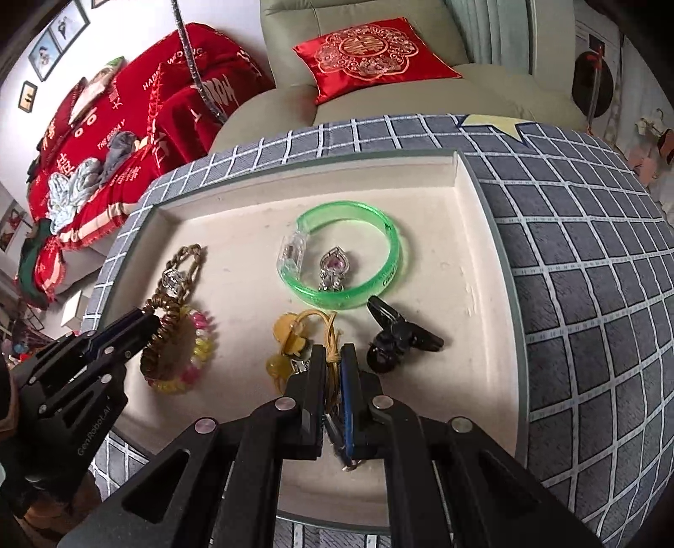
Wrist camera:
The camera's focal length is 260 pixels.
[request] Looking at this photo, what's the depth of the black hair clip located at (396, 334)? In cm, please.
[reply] The camera is 11.4 cm from the black hair clip located at (396, 334).
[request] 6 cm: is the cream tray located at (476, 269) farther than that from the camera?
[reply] yes
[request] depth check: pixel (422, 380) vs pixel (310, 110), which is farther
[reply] Farther: pixel (310, 110)
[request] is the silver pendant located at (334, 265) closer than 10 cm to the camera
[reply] no
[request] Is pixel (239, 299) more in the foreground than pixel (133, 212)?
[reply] yes
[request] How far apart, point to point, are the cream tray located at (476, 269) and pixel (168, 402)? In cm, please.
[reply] Close to 22.0 cm.
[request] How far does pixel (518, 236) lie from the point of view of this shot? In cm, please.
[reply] Estimated at 14.2 cm.
